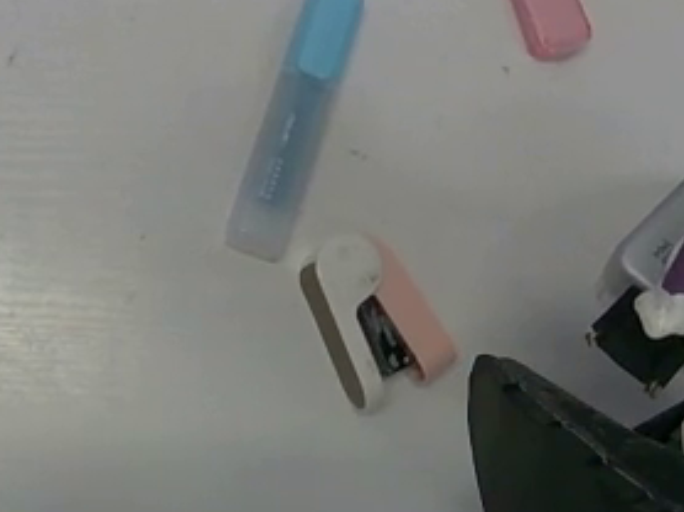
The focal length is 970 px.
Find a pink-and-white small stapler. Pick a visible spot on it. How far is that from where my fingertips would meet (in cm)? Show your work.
Where the fingertips would meet: at (201, 371), depth ~ 14.9 cm
Pink-and-white small stapler: at (380, 328), depth ~ 36.3 cm
Ahead = object depth - fingertip depth = 36.3 - 14.9 = 21.4 cm
Right of the fingertips ~ 5.8 cm
Down from the fingertips ~ 0.8 cm
Distance = sqrt(ahead**2 + right**2 + down**2) = sqrt(21.4**2 + 5.8**2 + 0.8**2) = 22.2 cm
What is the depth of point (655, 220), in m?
0.25
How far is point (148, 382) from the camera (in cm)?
36.6
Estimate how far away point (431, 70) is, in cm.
40.5
